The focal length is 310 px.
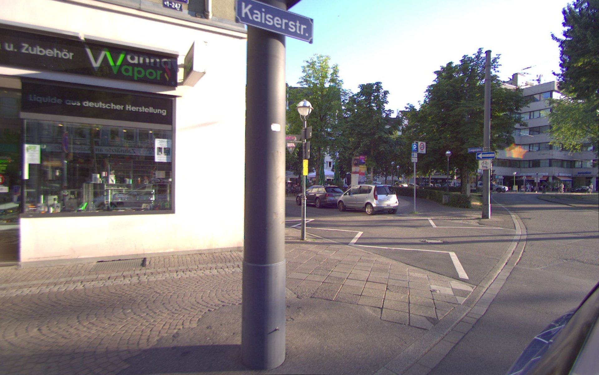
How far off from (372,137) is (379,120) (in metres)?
1.84

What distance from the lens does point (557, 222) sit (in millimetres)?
12519

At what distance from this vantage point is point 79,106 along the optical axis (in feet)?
17.7

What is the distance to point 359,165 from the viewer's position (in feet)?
87.2

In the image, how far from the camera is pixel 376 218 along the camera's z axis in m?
13.9

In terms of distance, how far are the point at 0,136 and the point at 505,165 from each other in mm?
89298

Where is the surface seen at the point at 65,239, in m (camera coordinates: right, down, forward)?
(-3.95, 0.91, 5.32)

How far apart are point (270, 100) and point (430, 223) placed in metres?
11.6

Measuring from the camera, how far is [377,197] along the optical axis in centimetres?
1527

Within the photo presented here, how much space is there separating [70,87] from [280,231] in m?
6.28

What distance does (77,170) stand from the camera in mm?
12021

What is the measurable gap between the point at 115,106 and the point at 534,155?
3714 inches

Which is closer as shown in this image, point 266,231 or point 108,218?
point 108,218

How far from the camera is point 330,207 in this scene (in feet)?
64.9

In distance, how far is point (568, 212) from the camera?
16427 mm

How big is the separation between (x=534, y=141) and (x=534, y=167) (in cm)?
620

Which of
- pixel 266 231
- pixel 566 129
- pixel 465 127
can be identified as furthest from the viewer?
pixel 566 129

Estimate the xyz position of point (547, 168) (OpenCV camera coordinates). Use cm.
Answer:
(6010, -360, 7388)

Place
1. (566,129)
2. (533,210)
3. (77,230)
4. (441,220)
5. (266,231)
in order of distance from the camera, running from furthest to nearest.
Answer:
1. (566,129)
2. (533,210)
3. (441,220)
4. (266,231)
5. (77,230)

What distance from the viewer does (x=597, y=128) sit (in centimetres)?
4922

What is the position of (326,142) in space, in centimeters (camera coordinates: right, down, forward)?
(255, -331, 2550)

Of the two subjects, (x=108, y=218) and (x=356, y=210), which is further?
(x=356, y=210)

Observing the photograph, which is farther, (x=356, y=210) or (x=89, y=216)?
(x=356, y=210)
